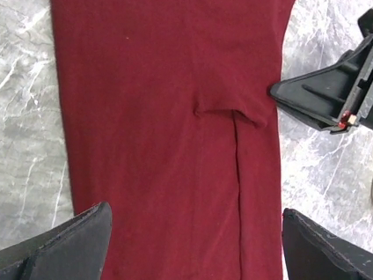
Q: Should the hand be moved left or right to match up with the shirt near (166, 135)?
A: left
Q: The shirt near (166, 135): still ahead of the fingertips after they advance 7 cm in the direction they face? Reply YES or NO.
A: YES
